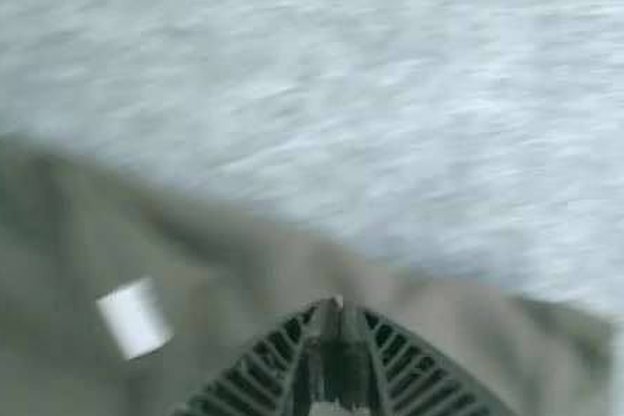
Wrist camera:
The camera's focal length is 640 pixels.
Could you tell me the width of the small white tag @ (134, 318)? Report lengths in millimetres.
Answer: It measures about 14 mm.
What's the distance from my viewpoint to the small white tag @ (134, 318)? Report lengths in millimetres.
Answer: 176 mm or so.
